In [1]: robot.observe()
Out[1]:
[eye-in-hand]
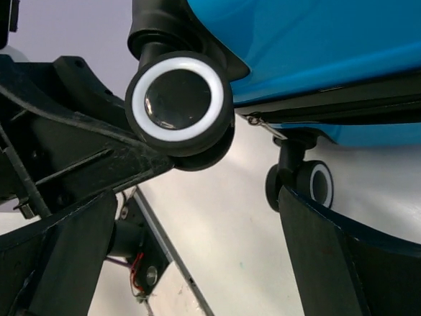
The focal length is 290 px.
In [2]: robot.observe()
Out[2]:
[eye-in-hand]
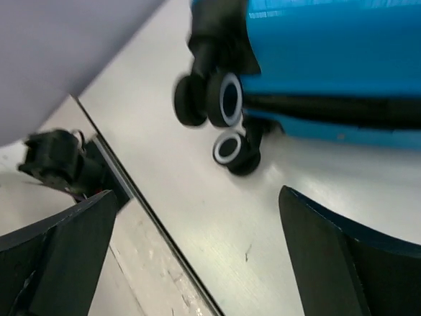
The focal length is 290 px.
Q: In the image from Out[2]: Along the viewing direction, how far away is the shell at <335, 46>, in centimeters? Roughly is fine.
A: 23
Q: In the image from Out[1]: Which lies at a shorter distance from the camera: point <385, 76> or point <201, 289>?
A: point <385, 76>
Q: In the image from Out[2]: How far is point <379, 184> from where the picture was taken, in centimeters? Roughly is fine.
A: 35
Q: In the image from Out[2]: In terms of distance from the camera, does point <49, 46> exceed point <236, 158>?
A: yes
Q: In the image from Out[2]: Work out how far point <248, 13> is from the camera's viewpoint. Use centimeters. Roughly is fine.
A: 25
